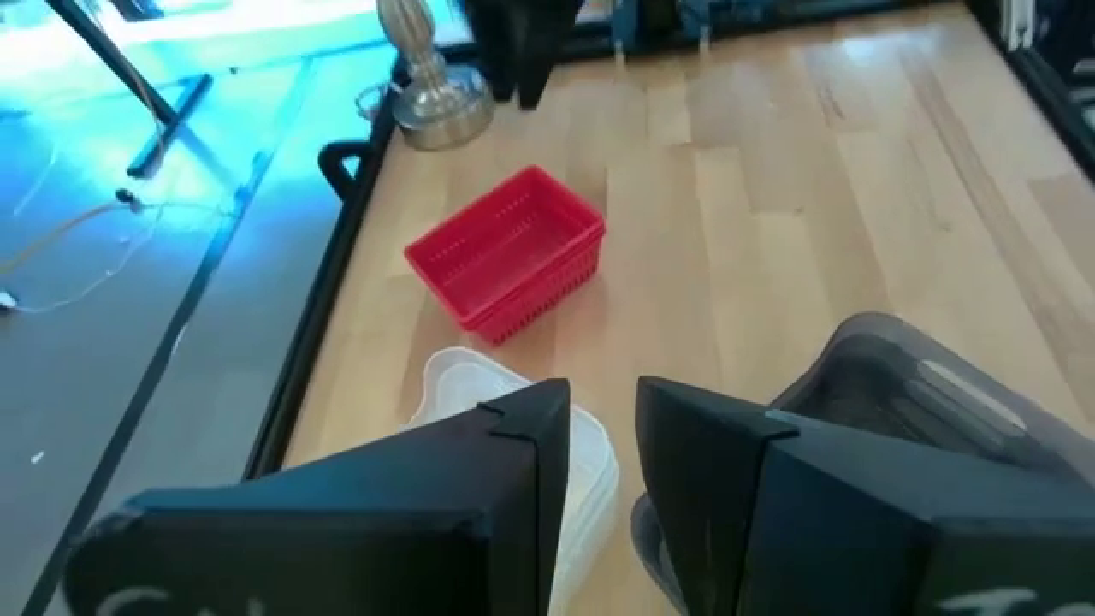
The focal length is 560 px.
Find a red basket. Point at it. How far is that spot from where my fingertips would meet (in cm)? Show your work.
Where the fingertips would meet: pixel (603, 410), depth ≈ 11.0 cm
Red basket: pixel (507, 255), depth ≈ 56.3 cm
Forward = object depth − fingertip depth = 56.3 − 11.0 = 45.3 cm
Right of the fingertips ≈ -5.5 cm
Down from the fingertips ≈ -7.8 cm
Distance = √(forward² + right² + down²) = √(45.3² + (-5.5)² + (-7.8)²) = 46.3 cm
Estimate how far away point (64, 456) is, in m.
1.684
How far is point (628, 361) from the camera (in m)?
0.476
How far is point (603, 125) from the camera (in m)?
0.691
